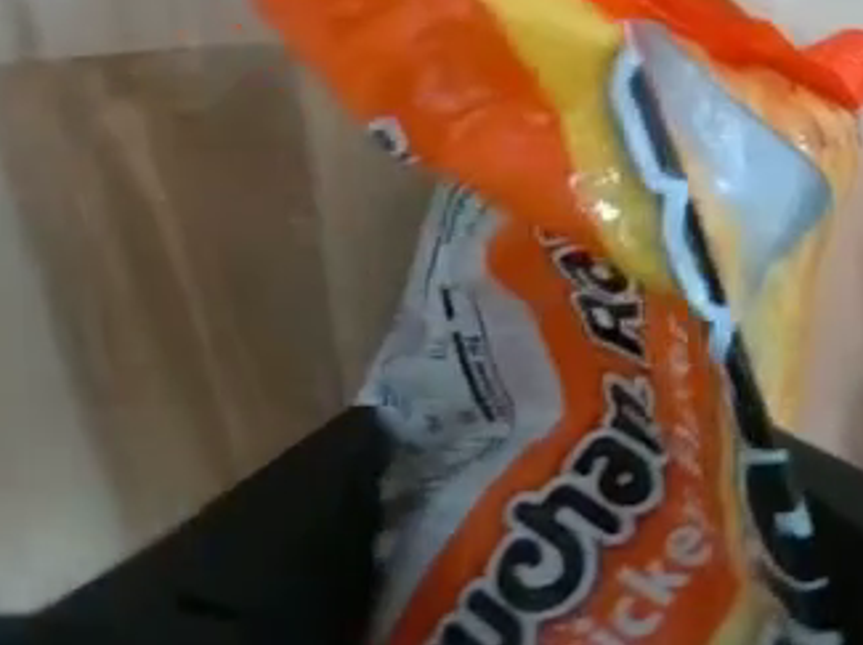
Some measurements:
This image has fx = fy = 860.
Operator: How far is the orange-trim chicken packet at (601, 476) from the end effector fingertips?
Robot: I'd put it at 3.0 centimeters.
